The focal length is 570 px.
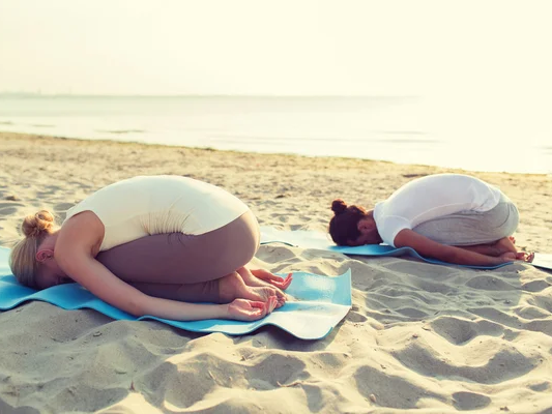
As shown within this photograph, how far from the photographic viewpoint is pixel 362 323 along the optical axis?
303 cm

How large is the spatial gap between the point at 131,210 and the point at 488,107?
132ft

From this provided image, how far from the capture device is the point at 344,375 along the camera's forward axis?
238 centimetres

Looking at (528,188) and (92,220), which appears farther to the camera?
(528,188)

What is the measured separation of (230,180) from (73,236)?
5993 millimetres

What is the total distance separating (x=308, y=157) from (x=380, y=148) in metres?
3.70

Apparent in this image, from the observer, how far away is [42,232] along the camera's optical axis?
2.99m

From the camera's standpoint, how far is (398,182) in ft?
28.7

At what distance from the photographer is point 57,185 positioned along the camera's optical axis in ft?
23.5

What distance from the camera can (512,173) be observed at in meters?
10.4

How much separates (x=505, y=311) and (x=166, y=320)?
74.5 inches

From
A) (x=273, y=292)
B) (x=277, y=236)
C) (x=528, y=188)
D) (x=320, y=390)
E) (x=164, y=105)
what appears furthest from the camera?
(x=164, y=105)

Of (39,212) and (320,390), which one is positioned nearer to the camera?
(320,390)

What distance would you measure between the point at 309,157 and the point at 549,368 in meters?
10.3

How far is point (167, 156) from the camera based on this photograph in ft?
40.1

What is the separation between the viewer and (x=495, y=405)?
2.17m

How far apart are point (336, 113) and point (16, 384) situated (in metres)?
39.0

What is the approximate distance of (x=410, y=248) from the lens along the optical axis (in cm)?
428

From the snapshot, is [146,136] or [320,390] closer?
[320,390]

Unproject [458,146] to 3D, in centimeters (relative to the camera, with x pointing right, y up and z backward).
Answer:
(499, 166, -1573)

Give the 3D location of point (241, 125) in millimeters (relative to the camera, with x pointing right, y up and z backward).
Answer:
(-1518, 3605, -25255)

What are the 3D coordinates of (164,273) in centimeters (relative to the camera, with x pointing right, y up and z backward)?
(-59, -35, -297)

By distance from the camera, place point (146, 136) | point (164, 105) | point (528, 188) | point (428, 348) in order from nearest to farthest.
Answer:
1. point (428, 348)
2. point (528, 188)
3. point (146, 136)
4. point (164, 105)
